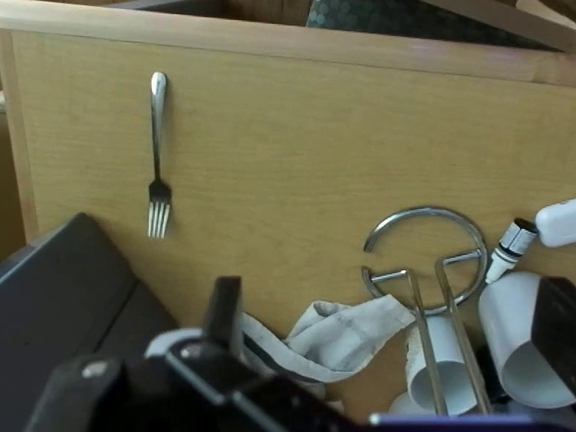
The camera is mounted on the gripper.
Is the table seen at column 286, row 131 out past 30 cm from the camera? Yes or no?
Yes
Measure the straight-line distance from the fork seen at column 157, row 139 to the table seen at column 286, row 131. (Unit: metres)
0.134 m
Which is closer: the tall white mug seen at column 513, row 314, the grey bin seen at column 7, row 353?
The grey bin
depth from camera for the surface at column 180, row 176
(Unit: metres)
0.583 m
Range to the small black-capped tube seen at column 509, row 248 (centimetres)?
56.4 cm
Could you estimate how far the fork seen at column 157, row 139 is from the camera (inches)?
22.1 in
